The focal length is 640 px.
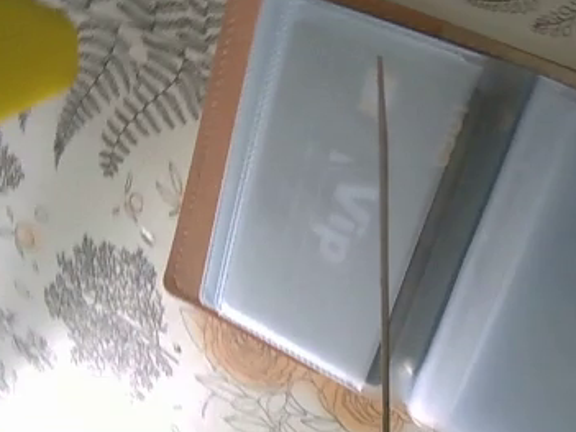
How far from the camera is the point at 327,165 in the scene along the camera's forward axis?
16.5 cm

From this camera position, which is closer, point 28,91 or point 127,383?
point 28,91

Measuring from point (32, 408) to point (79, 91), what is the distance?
137 mm

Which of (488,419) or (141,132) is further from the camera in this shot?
(141,132)

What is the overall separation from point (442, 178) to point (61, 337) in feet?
0.554

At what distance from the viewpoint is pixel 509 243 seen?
5.74 inches

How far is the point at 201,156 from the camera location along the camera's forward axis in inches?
7.54

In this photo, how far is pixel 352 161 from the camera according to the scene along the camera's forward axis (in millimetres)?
161

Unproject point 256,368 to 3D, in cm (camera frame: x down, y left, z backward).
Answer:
(4.9, 1.0, -20.8)

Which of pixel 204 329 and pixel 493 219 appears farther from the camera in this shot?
pixel 204 329

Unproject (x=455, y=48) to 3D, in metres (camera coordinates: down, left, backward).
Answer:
(-0.038, -0.038, -0.143)

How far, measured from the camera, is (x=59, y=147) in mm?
228

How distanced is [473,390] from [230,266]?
0.251 ft

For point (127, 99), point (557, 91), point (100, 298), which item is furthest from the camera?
point (100, 298)

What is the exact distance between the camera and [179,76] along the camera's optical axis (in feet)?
0.643

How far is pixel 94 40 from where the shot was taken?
0.209 meters

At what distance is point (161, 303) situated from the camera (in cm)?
22.3

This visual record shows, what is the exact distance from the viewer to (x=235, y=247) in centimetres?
18.7

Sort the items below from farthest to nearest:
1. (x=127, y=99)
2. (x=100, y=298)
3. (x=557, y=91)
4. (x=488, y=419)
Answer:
1. (x=100, y=298)
2. (x=127, y=99)
3. (x=488, y=419)
4. (x=557, y=91)

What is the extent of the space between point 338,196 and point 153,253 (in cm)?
8.0

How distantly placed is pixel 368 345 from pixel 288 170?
0.052 m

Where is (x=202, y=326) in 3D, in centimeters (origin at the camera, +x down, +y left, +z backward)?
(3.6, 2.8, -21.6)

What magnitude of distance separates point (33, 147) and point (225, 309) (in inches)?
3.72
